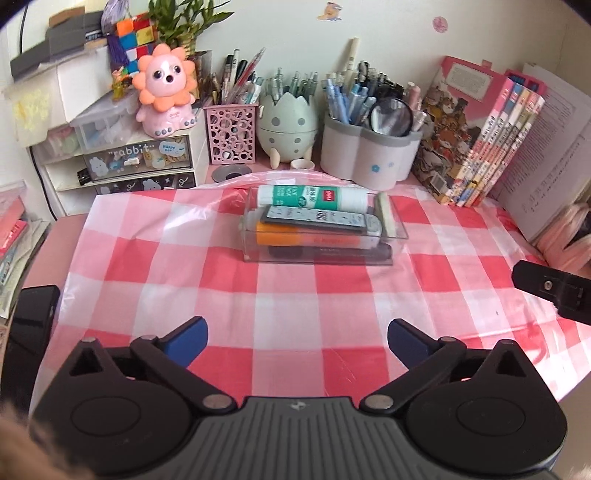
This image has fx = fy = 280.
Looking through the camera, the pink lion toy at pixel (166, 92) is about 9.2 in away.
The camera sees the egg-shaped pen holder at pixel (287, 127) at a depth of 13.7 in.
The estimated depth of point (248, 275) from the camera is 10.7 in.
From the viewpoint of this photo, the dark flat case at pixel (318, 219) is 10.2 in away.
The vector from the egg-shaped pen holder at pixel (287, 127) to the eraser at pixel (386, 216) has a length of 7.4 in.
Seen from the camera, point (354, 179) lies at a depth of 15.2 in.
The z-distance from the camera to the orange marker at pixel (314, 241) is 10.4 in.
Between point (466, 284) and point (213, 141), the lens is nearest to point (466, 284).
